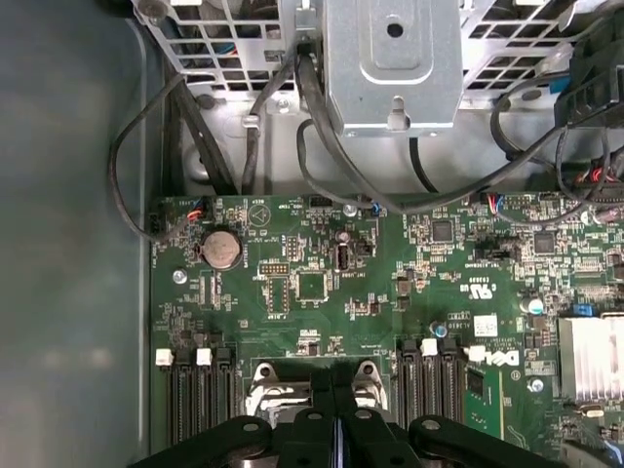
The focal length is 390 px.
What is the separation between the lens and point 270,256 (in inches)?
8.43

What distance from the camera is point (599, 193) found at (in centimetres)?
21.5

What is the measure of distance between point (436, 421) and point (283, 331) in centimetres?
11.4

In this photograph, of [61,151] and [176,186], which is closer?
[61,151]

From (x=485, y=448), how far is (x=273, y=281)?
13.7 cm

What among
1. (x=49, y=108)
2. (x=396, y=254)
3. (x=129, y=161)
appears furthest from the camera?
(x=396, y=254)

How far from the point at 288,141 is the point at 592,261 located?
0.19 m

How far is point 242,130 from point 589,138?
0.21 m

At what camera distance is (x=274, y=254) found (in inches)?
8.44

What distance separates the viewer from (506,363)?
0.698 feet

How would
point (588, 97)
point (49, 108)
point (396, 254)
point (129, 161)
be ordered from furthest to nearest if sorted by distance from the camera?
point (396, 254) > point (129, 161) > point (588, 97) > point (49, 108)

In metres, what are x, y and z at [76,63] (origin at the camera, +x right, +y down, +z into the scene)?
(-0.091, -0.068, 0.149)

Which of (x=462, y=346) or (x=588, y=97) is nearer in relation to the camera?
(x=588, y=97)

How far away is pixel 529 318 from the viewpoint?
21.4cm

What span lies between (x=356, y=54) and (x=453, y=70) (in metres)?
0.04

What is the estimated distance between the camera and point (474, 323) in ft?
0.70

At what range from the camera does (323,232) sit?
8.49 inches

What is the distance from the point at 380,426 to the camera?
0.10m

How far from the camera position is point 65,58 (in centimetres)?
14.2

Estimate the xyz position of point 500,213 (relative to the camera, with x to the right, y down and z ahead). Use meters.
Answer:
(0.100, -0.013, 0.201)

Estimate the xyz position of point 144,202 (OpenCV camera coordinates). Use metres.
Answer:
(-0.090, -0.020, 0.209)

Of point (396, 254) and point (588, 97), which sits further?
point (396, 254)

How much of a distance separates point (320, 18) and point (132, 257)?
14.2 centimetres
